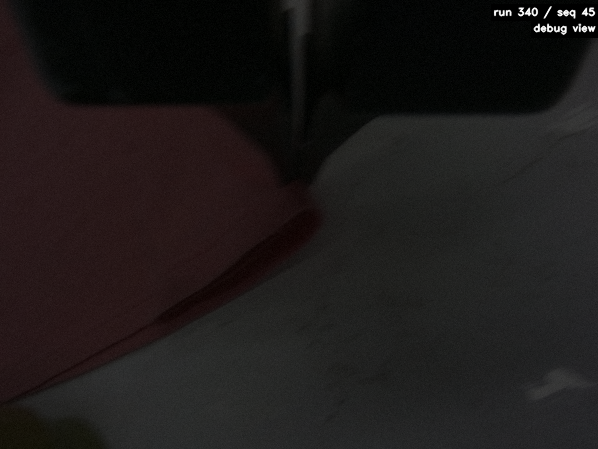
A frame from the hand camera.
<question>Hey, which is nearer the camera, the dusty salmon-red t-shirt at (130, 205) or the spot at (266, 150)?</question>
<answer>the spot at (266, 150)</answer>
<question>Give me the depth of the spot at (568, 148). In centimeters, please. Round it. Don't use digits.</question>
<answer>twelve centimetres</answer>
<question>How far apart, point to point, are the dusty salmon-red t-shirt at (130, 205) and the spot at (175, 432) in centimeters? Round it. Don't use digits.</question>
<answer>thirteen centimetres</answer>
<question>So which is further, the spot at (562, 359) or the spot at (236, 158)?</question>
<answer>the spot at (236, 158)</answer>
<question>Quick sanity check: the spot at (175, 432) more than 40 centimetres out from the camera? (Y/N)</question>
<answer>N</answer>
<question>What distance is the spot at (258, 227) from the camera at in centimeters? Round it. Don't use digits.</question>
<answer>seventeen centimetres</answer>
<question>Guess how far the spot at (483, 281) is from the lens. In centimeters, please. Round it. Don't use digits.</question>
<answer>twelve centimetres</answer>
